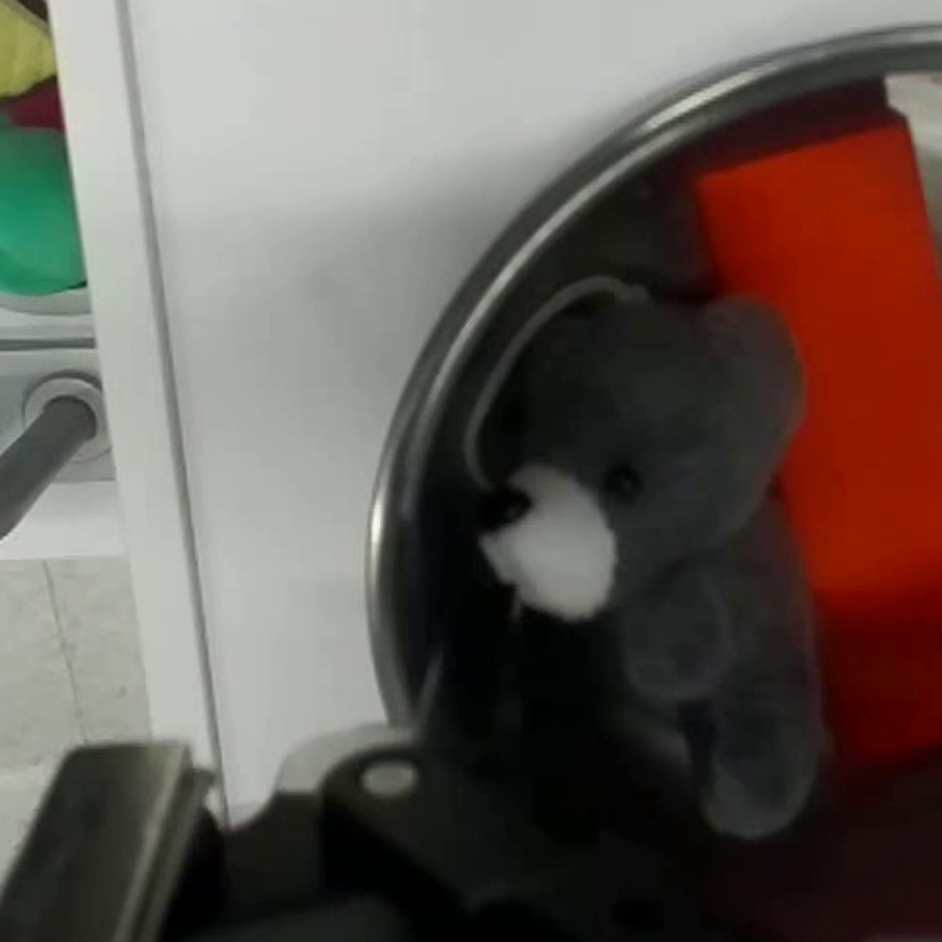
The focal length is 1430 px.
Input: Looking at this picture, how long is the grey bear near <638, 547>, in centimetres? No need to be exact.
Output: ~6 centimetres
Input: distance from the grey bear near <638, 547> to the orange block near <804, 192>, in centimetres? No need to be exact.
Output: ~5 centimetres
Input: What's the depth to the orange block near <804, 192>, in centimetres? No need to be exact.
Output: ~17 centimetres
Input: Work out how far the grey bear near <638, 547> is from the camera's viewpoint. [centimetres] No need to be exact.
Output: ~16 centimetres
